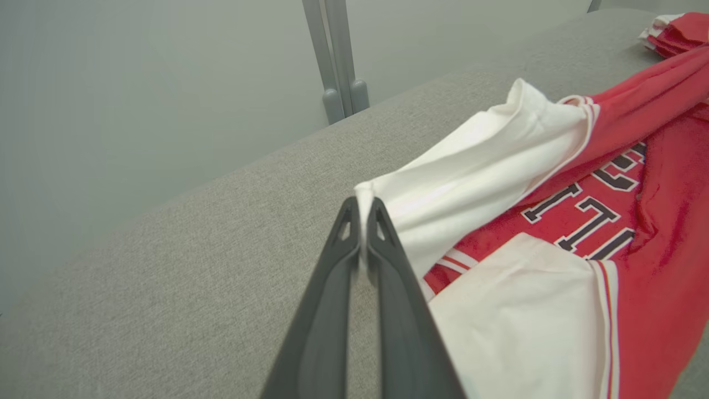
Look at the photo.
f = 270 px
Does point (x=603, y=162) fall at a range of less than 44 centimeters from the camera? yes
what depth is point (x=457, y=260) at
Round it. 20 centimeters
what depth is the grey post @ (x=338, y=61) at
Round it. 58 centimeters
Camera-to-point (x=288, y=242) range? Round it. 23 centimeters
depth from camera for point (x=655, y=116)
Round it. 22 centimeters
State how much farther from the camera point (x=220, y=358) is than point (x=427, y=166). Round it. 7 centimeters
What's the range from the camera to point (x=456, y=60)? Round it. 73 centimeters
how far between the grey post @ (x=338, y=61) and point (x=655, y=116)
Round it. 51 centimeters
